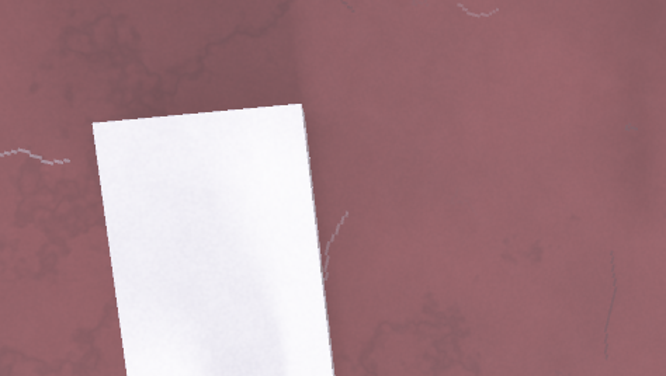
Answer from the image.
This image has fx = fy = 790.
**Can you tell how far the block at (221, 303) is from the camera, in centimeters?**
It's roughly 14.6cm from the lens.

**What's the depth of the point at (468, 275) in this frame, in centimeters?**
17.2cm.

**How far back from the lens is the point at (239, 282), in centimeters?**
Its depth is about 14.6cm.

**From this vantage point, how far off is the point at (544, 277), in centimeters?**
I'd estimate 17.2cm.

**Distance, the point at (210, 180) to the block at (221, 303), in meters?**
I'd say 0.022m.

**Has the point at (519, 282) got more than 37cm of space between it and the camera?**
no

